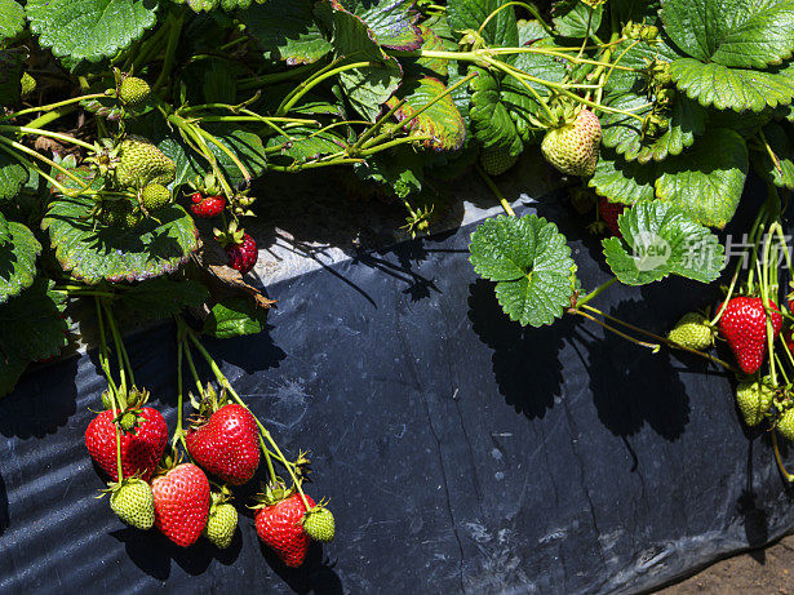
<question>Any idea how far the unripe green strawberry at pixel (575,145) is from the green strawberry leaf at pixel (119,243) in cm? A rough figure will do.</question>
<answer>25 cm</answer>
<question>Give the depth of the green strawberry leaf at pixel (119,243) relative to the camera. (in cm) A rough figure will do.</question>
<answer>61 cm</answer>
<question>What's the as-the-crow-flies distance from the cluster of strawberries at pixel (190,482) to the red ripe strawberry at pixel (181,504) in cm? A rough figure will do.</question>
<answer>1 cm</answer>
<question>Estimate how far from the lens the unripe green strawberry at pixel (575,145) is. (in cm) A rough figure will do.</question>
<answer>71 cm</answer>
